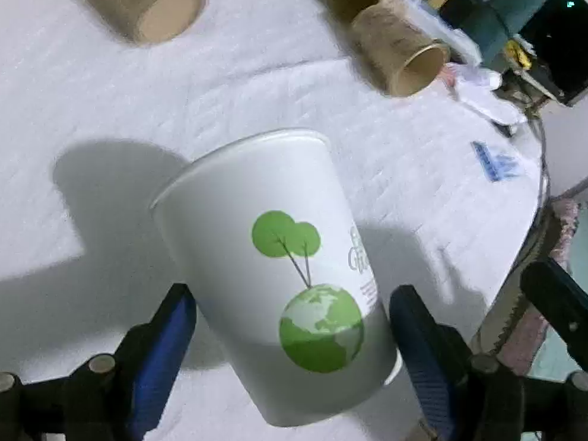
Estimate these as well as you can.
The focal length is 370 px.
Q1. If the lens is focused on the white cup at 257,226, should I tell the photographer to turn the focus farther or nearer to sharpen the printed brown cup at 408,57?
(1) farther
(2) nearer
A1. (1) farther

Q2. With y measured upward from the image's bottom edge, is the y of the printed brown cup at 408,57 greater than the y of the white cup at 257,226?
(1) yes
(2) no
A2. (1) yes

Q3. Using only one horizontal arrow key, which one, left or right, walks a crosshair from the printed brown cup at 408,57 onto the white cup at 257,226?
(1) left
(2) right
A3. (1) left

Q4. If the white cup at 257,226 and the printed brown cup at 408,57 swapped places, would the white cup at 257,226 end up farther left in the picture?
(1) yes
(2) no
A4. (2) no

Q5. Suppose a radar at the camera lens pinged once. Would the echo off the printed brown cup at 408,57 arrive after the echo off the white cup at 257,226?
(1) no
(2) yes
A5. (2) yes

